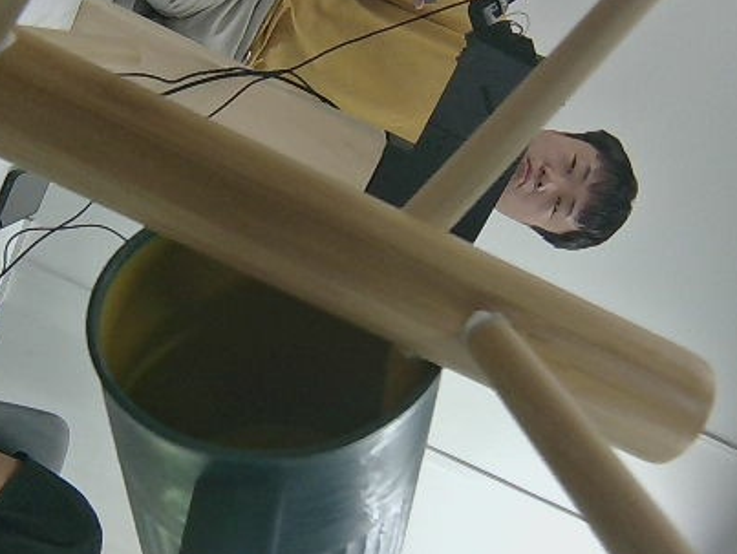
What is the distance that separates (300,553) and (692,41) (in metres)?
2.305

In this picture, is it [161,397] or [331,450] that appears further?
[161,397]

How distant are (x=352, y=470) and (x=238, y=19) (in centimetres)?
131.4

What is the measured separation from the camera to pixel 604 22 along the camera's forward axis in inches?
7.14

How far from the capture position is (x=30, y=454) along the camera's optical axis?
1685 millimetres

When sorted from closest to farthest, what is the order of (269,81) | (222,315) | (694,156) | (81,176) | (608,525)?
(608,525)
(81,176)
(222,315)
(269,81)
(694,156)

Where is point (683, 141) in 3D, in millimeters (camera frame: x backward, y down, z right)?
(-2309, -357, 824)

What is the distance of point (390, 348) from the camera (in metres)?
0.186

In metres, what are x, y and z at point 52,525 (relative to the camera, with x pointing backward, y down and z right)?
(-1.657, 0.496, -0.629)

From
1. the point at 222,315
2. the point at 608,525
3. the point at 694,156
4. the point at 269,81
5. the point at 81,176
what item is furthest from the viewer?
the point at 694,156

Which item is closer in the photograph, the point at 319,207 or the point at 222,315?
the point at 319,207

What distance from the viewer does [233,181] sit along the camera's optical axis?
0.151 meters

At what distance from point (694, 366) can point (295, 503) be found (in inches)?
3.13

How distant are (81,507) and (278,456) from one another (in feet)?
5.639

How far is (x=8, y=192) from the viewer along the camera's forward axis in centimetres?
98.0

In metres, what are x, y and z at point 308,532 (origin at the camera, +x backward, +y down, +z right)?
(-0.162, 0.049, -0.012)

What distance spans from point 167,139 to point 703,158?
2.376 m

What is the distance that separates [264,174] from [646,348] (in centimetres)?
7.9

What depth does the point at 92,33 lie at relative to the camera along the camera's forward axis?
97.1 cm

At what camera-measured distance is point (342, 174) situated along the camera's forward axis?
1.022m

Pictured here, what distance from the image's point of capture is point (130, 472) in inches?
6.64

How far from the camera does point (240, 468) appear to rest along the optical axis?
14.9 centimetres

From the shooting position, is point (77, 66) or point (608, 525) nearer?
point (608, 525)
